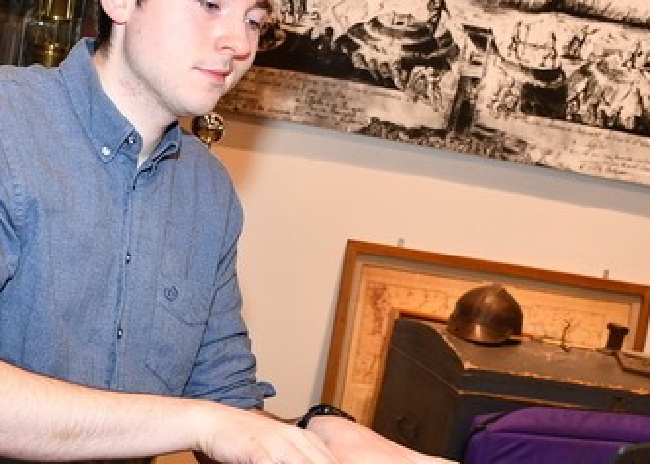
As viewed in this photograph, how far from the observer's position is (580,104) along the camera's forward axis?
5.08 m

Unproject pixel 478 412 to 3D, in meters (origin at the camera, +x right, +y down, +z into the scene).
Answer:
(0.38, 0.44, 3.95)

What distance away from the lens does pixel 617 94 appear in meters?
5.10

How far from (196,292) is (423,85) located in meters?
2.71

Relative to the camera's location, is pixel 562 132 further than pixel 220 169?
Yes

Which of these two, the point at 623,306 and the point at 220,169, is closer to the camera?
the point at 220,169

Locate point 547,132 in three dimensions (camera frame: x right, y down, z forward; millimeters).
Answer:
(695, -312, 5051)

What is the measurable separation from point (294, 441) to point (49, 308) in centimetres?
53

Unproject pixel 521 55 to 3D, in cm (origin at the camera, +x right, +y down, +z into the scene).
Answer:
(61, -54, 499)

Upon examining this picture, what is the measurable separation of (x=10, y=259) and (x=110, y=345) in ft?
0.68

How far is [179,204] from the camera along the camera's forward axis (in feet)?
7.62

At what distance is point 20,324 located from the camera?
6.83ft

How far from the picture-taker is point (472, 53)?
495 cm

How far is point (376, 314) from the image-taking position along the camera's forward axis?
195 inches

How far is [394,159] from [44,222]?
298 centimetres

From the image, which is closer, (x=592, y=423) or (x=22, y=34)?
(x=592, y=423)

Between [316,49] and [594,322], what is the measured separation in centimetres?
129

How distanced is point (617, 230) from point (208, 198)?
10.0ft

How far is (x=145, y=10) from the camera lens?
2.18 meters

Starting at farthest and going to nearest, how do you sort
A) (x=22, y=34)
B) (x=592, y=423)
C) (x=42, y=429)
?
1. (x=22, y=34)
2. (x=592, y=423)
3. (x=42, y=429)

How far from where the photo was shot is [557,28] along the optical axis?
499cm

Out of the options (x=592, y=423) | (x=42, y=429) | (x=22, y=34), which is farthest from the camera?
(x=22, y=34)

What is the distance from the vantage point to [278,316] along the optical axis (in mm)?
4981
